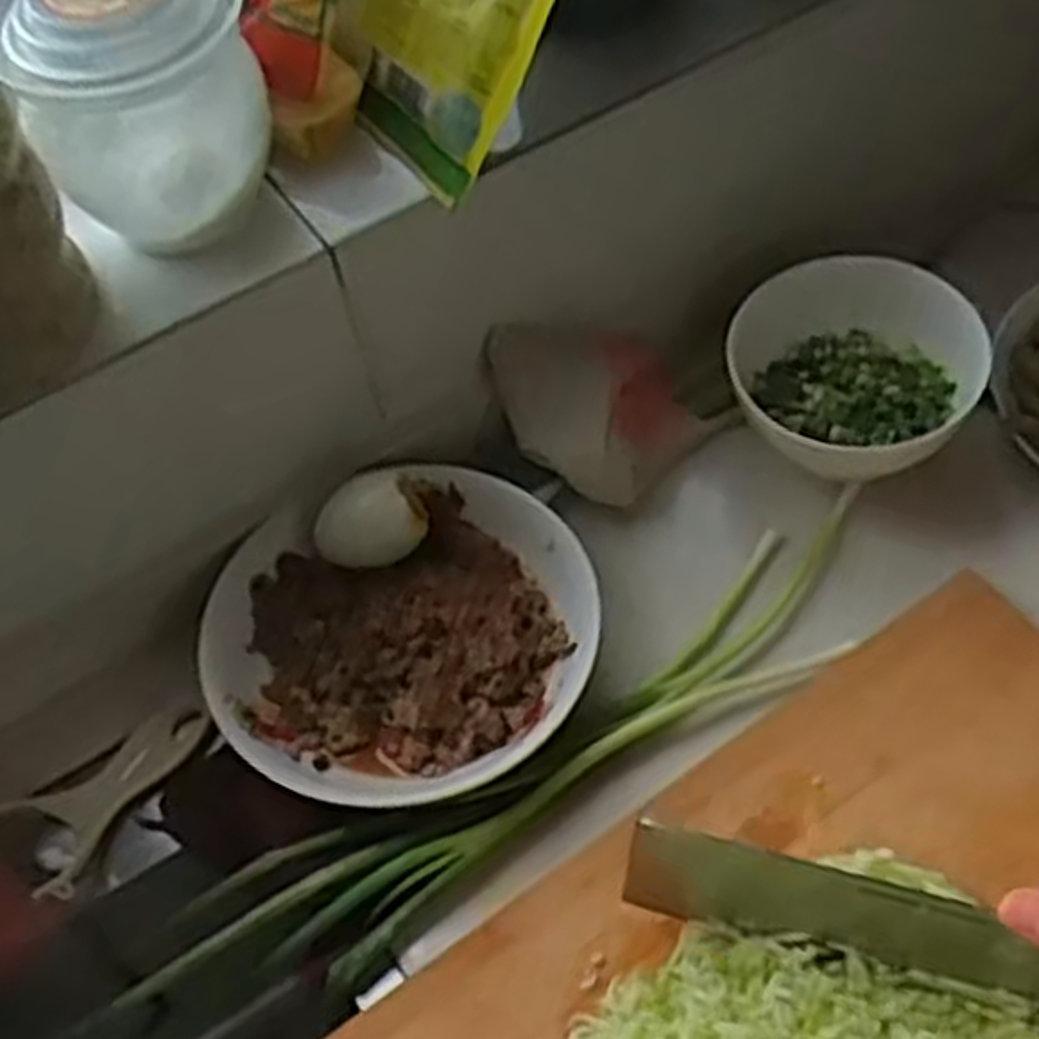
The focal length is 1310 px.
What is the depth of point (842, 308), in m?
0.653
